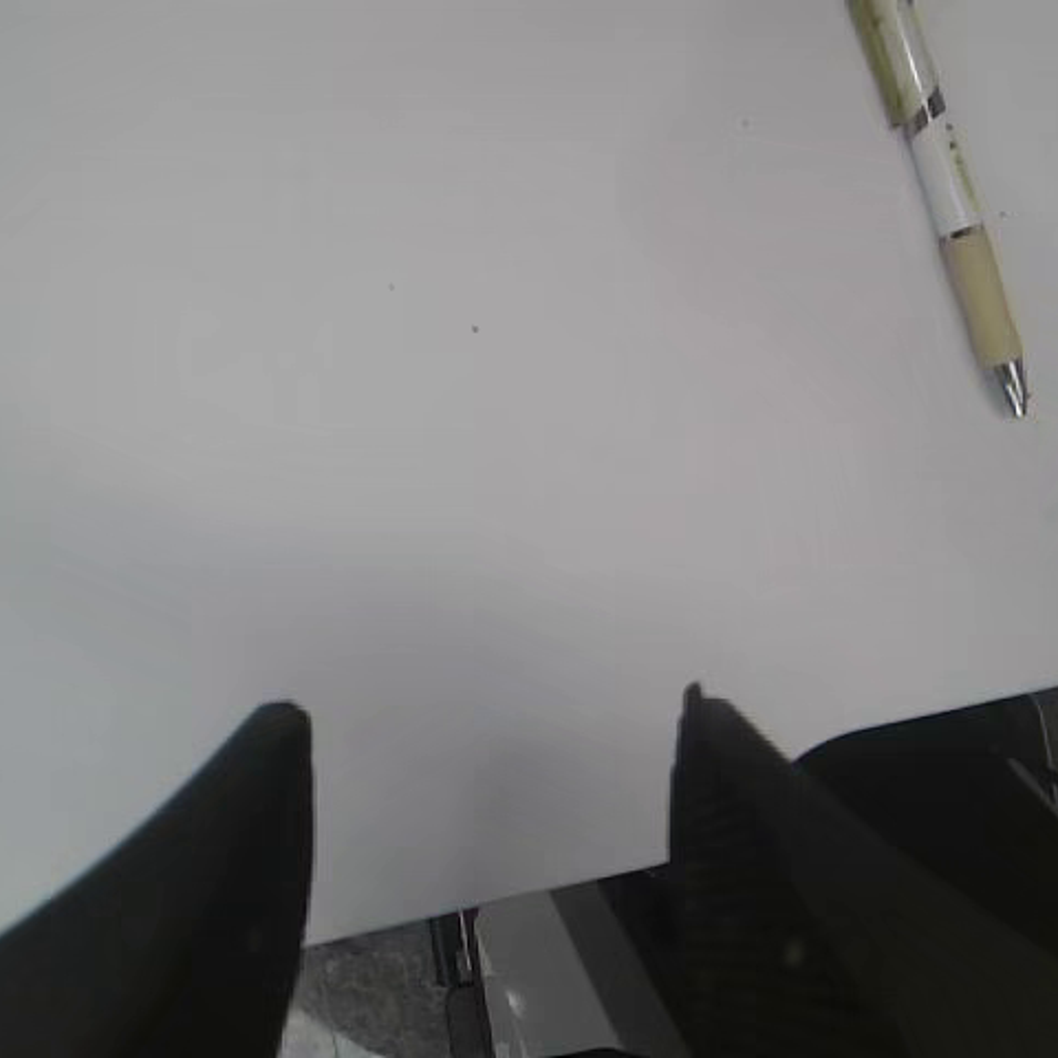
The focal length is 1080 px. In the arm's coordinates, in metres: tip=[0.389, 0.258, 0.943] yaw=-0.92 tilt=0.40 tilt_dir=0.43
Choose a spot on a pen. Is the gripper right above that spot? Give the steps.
Pen: at (948, 199)
Spot straight below the gripper: (425, 619)
Error right in the image ≈ 0.146 m
Error up in the image ≈ 0.119 m
Image right, in the arm's axes = (cos(yaw), sin(yaw)) = (cos(-0.92), sin(-0.92)) = (0.606, -0.796)
Image up, in the arm's axes = (-sin(yaw), cos(yaw)) = (0.796, 0.606)
Move = error right · image right + error up · image up = 0.146 · (0.606, -0.796) + 0.119 · (0.796, 0.606) = (0.183, -0.044) m
Target = tip + move = (0.389, 0.258) + (0.183, -0.044) = (0.572, 0.214) m
Length of the move = √(0.183² + (-0.044)²) = 0.188 m
Lined up (within 0.02 m)? 0.188 ≥ 0.02, so no
